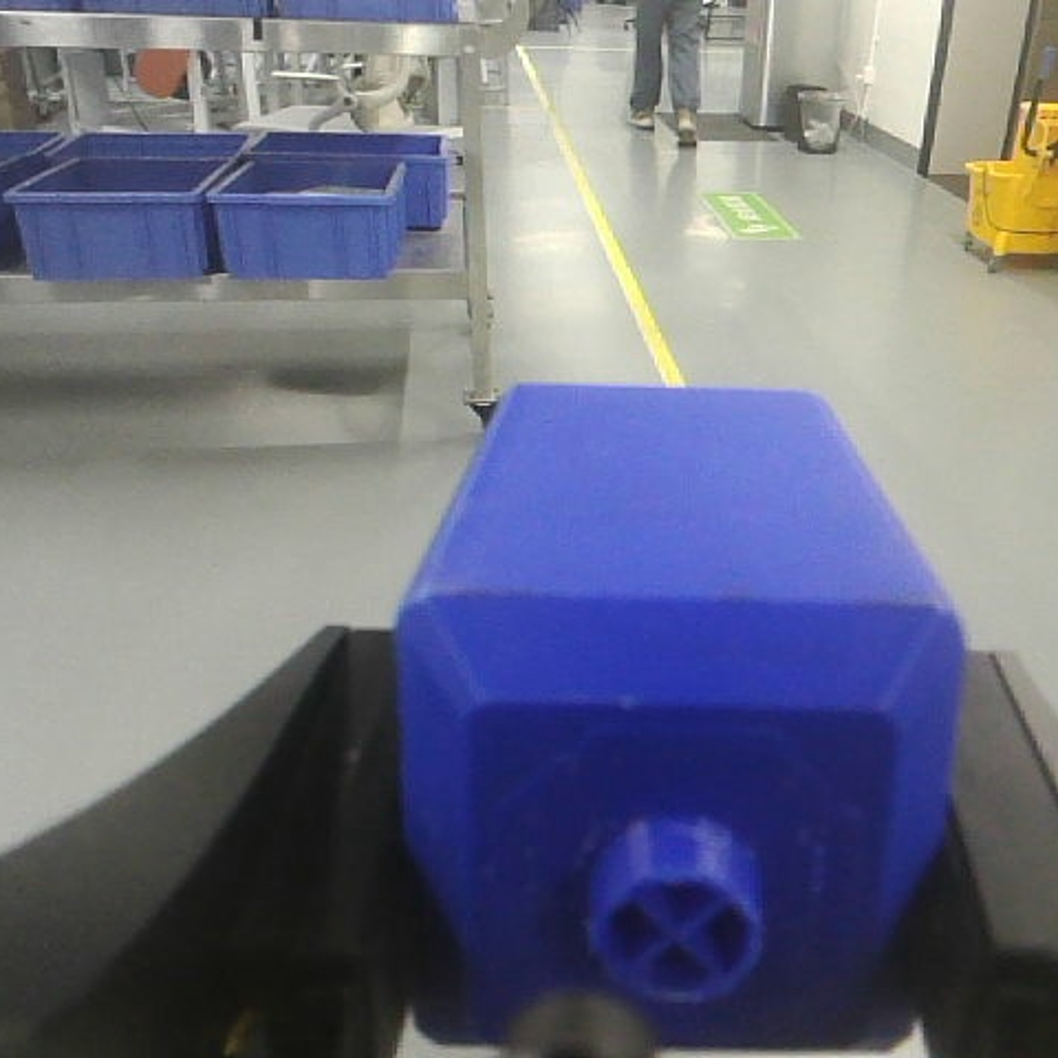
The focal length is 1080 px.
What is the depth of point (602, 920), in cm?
7.9
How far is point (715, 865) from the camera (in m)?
0.08
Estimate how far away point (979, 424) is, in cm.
262.1
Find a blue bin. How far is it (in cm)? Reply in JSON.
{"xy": [292, 219], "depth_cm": 219.3}
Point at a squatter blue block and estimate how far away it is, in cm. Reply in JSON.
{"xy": [684, 651], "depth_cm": 8.0}
